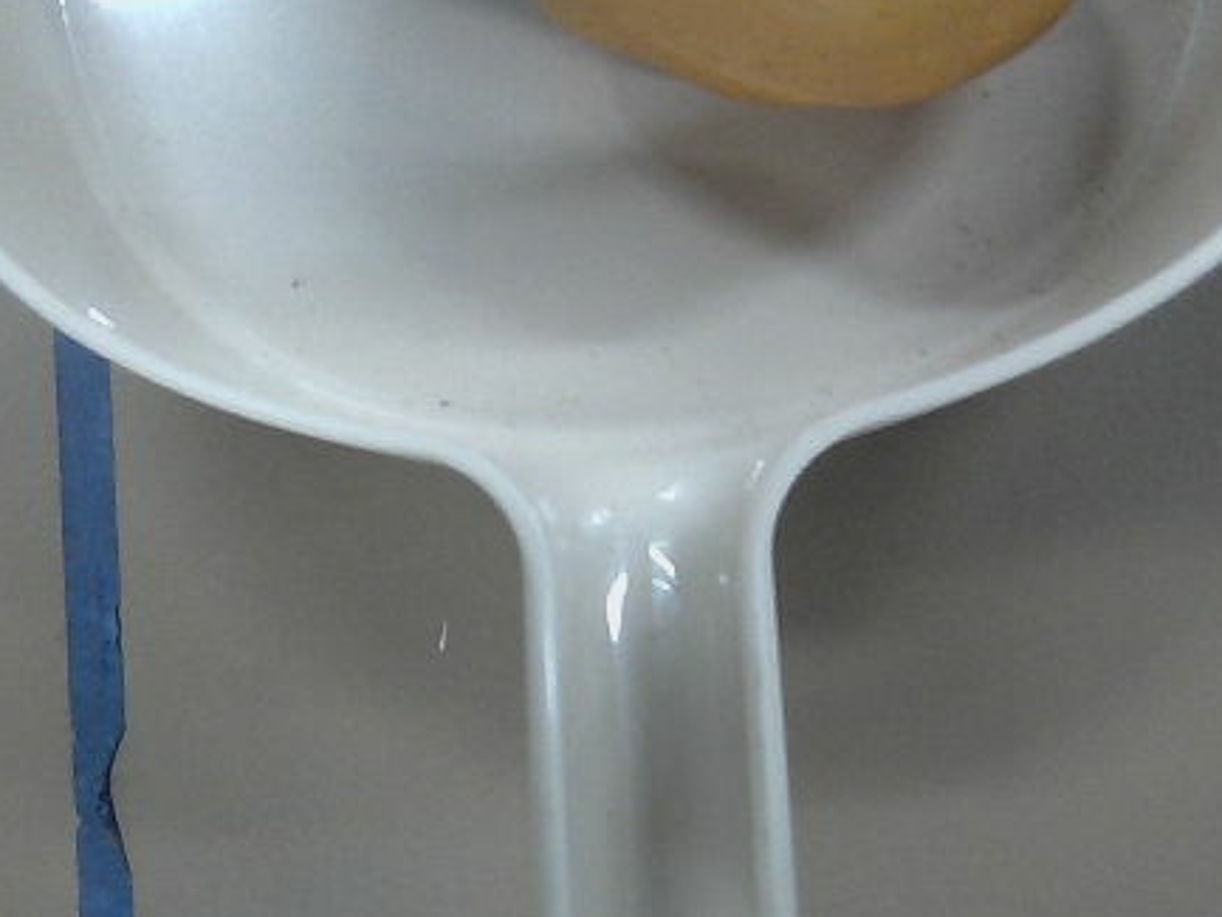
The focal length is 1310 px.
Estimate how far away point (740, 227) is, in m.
0.222
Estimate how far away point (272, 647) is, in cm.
23.5
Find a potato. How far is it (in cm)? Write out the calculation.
Location: (791, 23)
Endpoints: (560, 23), (1051, 23)
Size in the image = 1051 - 560 = 491 px
Physical size: about 7.7 cm
Distance from the camera = focal length * physical size / size in the image = 1310 * 7.7 / 491 = 20.5 cm
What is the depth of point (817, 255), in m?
0.220
